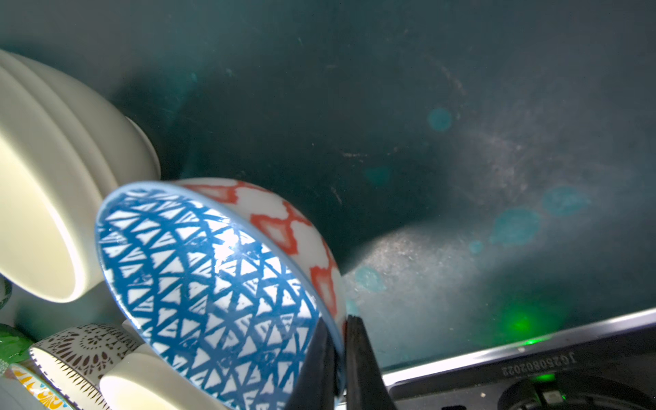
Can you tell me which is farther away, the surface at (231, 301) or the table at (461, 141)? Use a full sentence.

Of the surface at (231, 301) and the table at (461, 141), the more distant from the viewpoint is the surface at (231, 301).

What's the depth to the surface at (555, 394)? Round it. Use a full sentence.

The z-distance from the camera to the surface at (555, 394) is 11 cm.

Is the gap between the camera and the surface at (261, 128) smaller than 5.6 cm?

nope

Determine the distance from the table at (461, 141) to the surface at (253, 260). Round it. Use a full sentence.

A string stretched from the table at (461, 141) to the surface at (253, 260) would measure 11 cm.

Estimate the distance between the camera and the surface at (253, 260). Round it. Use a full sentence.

The range from the camera to the surface at (253, 260) is 13 cm.

